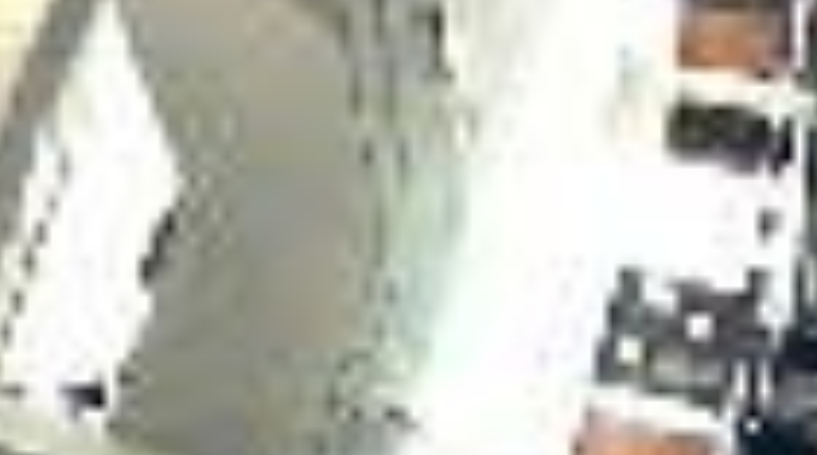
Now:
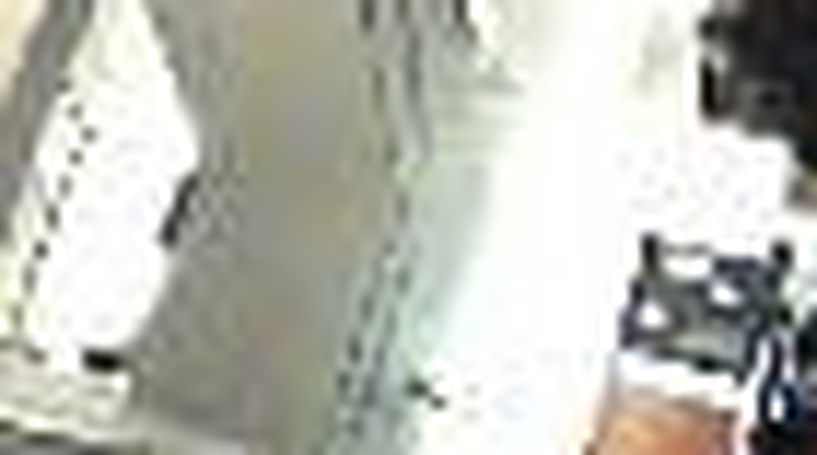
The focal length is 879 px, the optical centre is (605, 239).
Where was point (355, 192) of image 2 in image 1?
[337, 226]
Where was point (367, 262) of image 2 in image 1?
[348, 295]
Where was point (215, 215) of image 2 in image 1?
[195, 252]
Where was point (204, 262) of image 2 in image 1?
[184, 297]
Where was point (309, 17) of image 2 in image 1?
[291, 51]
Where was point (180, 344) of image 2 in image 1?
[162, 378]
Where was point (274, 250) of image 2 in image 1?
[255, 284]
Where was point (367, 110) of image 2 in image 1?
[348, 145]
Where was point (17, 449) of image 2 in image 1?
out of view
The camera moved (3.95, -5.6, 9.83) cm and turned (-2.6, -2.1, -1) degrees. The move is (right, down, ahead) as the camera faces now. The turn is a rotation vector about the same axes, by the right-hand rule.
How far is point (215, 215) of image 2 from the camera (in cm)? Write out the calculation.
Same point in image 1: (195, 252)
Lens distortion: too large to triangulate
Estimated depth ≈ 395.8 cm
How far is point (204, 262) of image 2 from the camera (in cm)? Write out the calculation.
Same point in image 1: (184, 297)
Lens distortion: too large to triangulate
Estimated depth ≈ 390.4 cm
